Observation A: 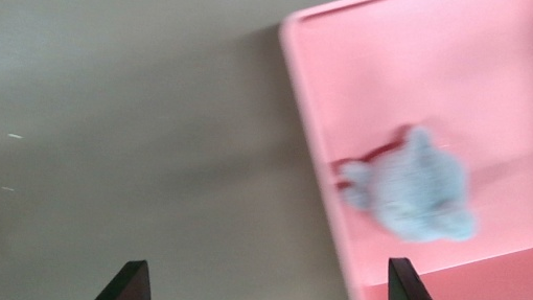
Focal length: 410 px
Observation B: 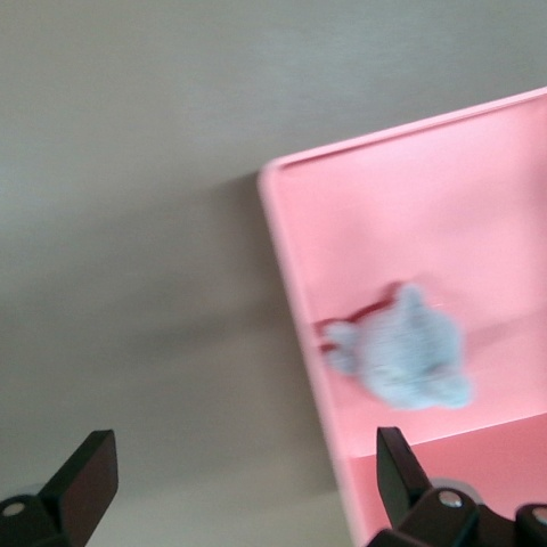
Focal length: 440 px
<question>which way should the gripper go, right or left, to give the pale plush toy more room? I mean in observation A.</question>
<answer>Left</answer>
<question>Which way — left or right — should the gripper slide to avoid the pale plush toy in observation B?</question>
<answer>Left</answer>
